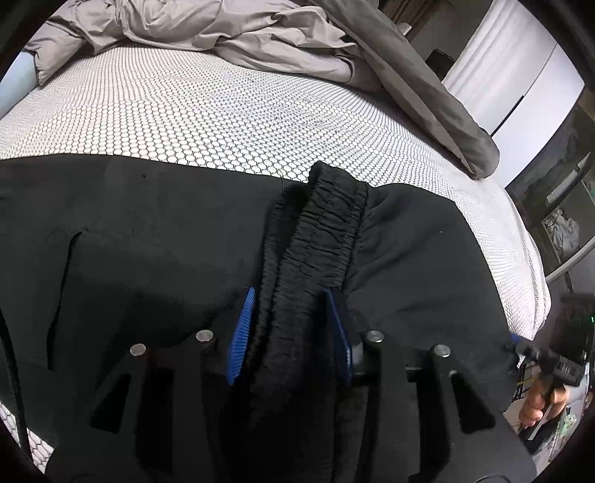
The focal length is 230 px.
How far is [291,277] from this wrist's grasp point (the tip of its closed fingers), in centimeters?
1.6

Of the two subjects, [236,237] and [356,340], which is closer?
[356,340]

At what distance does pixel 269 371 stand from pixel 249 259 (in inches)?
2.95

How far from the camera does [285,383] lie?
4.28 inches

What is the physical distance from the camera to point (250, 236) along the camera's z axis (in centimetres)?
16.4

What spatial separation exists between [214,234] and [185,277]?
0.125 feet

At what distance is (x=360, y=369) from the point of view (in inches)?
2.80

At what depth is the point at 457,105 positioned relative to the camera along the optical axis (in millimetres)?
419

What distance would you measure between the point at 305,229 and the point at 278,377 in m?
0.098

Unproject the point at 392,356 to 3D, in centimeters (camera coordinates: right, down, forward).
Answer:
(3.7, 4.4, 7.1)

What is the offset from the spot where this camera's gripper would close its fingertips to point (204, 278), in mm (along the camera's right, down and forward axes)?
(-57, -9, 7)

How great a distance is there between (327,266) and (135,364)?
124mm

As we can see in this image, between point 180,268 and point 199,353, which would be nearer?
point 199,353

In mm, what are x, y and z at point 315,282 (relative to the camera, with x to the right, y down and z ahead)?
(14, 27, 142)

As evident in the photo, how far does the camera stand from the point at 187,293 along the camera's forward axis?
0.130 m

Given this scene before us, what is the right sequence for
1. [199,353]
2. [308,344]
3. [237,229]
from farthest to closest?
[237,229], [308,344], [199,353]

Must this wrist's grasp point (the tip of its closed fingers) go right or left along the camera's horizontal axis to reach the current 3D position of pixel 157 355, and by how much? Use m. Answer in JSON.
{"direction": "left", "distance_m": 0.052}

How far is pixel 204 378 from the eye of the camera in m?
0.062

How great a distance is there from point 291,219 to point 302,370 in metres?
0.105

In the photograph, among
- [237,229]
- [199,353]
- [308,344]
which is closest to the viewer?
[199,353]

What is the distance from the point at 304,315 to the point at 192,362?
76 mm

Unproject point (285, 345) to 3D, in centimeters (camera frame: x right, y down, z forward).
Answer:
(-0.5, 5.9, 11.9)

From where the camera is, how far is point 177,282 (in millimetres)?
132

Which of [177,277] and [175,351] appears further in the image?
[177,277]

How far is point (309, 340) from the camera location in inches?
4.78

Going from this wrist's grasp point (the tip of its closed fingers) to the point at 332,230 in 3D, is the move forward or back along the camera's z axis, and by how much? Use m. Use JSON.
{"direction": "forward", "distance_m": 0.032}

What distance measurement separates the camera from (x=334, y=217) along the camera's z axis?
0.167 meters
